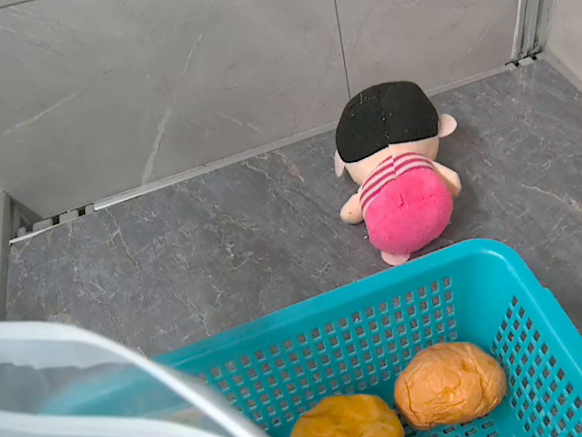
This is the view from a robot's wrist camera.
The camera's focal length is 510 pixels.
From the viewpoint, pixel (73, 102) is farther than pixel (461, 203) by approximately 144 millimeters.
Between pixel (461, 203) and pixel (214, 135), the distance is 347 millimeters.
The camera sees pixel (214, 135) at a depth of 738 millimeters.
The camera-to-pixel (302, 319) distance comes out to 363 millimeters.
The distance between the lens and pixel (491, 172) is 562 millimeters.
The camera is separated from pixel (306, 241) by 559 millimeters.
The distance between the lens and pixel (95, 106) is 693 millimeters.
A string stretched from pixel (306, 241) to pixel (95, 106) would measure 299 millimeters.
